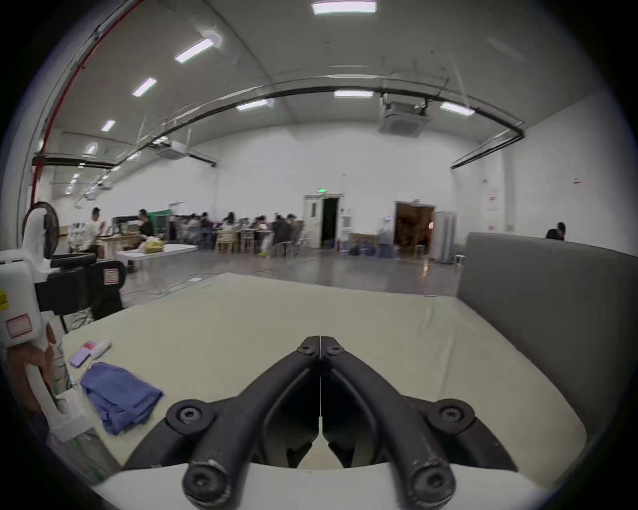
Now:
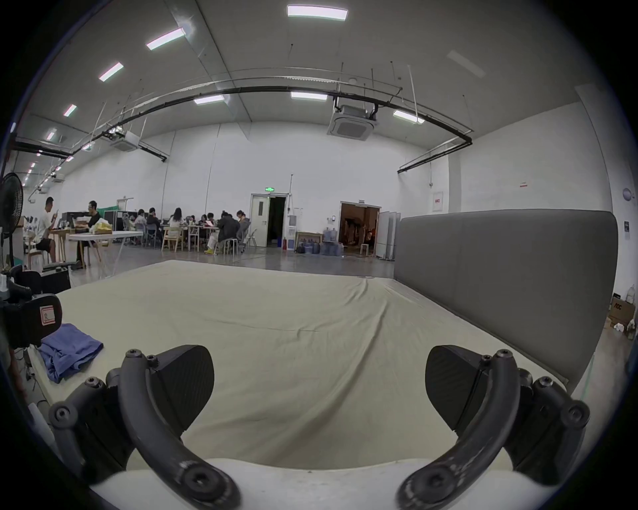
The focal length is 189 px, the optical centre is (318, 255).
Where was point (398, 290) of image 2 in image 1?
[464, 314]
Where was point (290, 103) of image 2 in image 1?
[336, 102]
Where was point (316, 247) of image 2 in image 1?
[371, 249]
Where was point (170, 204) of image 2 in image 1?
[223, 207]
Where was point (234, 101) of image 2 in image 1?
[278, 105]
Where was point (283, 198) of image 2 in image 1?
[336, 199]
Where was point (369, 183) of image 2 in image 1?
[423, 182]
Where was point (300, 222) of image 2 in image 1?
[354, 223]
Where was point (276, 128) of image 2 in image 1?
[324, 128]
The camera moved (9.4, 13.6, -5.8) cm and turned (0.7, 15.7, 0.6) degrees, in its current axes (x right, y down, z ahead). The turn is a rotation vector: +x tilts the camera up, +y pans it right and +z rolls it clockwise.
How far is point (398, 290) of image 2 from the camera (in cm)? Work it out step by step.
Match in image 1: (464, 314)
Lens distortion: too large to triangulate
Depth by eye: about 115.3 cm
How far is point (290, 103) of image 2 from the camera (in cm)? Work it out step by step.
Match in image 1: (336, 102)
Lens distortion: too large to triangulate
Depth by eye: about 528.0 cm
